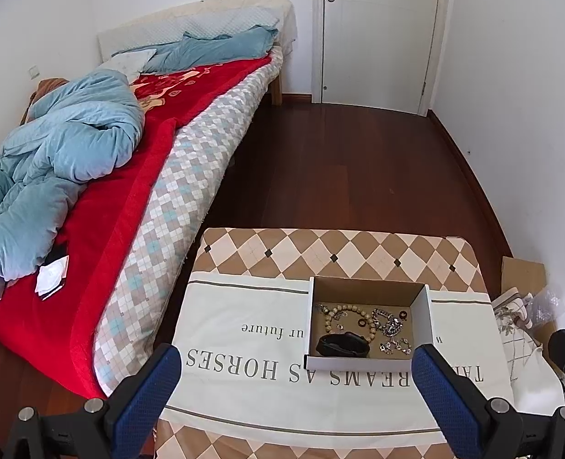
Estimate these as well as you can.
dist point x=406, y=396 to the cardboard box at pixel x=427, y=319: 12.0 centimetres
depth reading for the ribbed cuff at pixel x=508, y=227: no ribbed cuff in this image
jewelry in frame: Y
